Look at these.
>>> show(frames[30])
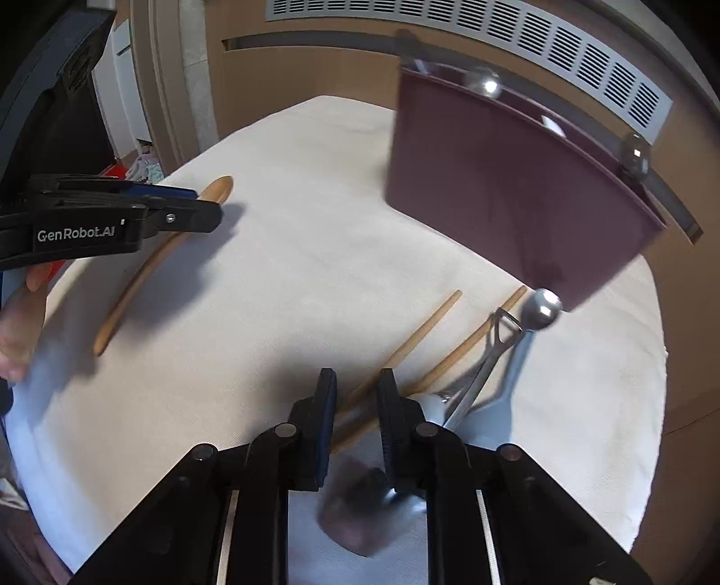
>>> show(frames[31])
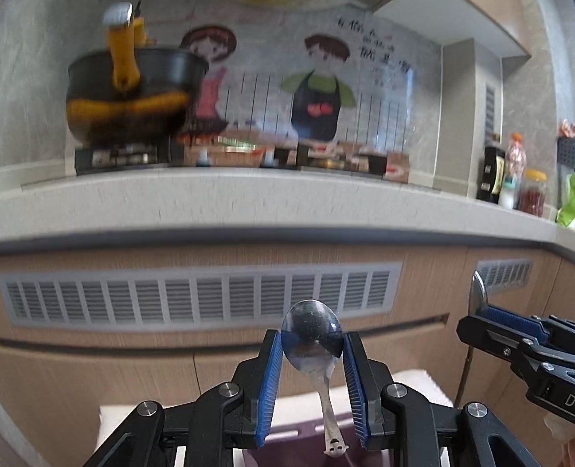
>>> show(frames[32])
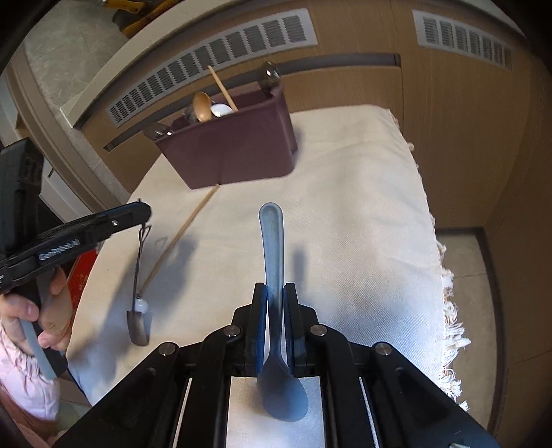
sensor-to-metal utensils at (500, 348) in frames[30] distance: 15 centimetres
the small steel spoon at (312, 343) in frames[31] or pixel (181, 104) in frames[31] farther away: pixel (181, 104) in frames[31]
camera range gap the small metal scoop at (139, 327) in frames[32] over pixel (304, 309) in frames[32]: 9 centimetres
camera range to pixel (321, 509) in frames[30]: 10 centimetres
